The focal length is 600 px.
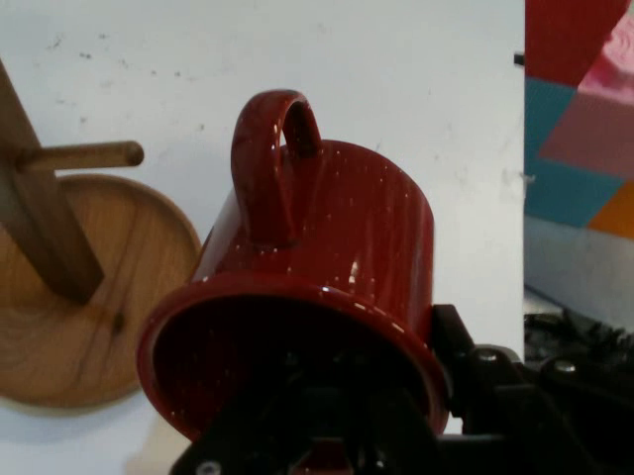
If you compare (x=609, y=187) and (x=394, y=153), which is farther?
(x=609, y=187)

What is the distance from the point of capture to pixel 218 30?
0.488 m

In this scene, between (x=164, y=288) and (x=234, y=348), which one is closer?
(x=234, y=348)

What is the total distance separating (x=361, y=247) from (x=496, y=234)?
11.20 inches

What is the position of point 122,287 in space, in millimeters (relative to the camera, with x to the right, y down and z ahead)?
(-112, 29, 346)

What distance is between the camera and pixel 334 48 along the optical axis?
488 millimetres

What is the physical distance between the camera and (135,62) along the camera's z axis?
0.462 metres

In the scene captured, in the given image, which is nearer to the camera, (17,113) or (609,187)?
(17,113)

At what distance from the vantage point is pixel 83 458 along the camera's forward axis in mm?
317

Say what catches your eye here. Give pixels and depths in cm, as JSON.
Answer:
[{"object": "red mug", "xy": [327, 287], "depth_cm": 13.2}]

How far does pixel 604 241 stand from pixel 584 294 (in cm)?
14.8

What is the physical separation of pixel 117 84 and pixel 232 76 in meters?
0.085

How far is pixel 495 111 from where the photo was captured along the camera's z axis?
0.468 m

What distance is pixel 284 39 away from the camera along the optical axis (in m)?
0.489

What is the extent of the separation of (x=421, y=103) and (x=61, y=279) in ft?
0.961

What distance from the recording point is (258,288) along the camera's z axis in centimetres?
13.2

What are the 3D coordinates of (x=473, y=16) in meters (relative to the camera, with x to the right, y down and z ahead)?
(0.134, -0.191, 0.523)

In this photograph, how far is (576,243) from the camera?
1299mm
